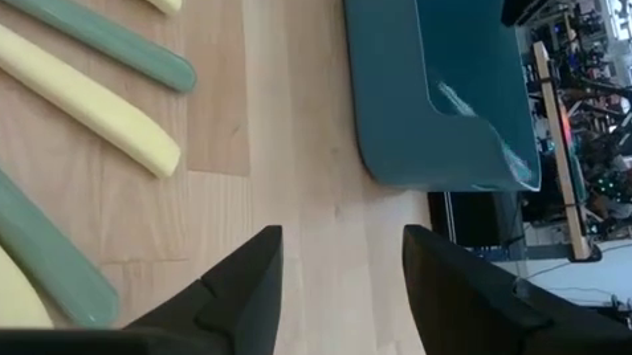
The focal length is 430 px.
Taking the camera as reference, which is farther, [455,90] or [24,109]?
[455,90]

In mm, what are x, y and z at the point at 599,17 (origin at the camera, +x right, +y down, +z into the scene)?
(2168, -1225, 3313)

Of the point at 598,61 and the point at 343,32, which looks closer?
the point at 343,32

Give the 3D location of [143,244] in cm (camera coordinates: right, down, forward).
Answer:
(-7.9, 3.1, 19.4)

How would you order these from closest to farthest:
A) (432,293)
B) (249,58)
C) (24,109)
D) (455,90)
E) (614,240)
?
(432,293), (24,109), (249,58), (455,90), (614,240)

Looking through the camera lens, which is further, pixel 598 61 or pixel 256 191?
pixel 598 61

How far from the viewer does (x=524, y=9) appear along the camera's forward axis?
1.149 feet

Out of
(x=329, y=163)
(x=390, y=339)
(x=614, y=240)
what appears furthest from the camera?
(x=614, y=240)

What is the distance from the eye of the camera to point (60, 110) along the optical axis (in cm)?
17.1

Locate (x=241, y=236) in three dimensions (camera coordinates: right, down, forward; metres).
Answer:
(-0.044, 0.034, 0.249)

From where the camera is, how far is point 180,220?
0.702ft

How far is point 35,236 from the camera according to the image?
14.9 cm

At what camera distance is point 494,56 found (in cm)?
47.1

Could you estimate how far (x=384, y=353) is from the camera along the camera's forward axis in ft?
1.215

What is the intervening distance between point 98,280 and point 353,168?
24.4 centimetres

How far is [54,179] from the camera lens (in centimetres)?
16.5

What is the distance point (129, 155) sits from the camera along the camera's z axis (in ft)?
0.637

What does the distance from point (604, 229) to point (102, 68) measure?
124.11 inches

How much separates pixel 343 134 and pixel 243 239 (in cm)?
15.7

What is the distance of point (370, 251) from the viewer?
379 millimetres

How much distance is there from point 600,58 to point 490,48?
351.4 cm

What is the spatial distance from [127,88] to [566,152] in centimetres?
220.0

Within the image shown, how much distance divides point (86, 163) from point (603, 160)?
10.501 feet
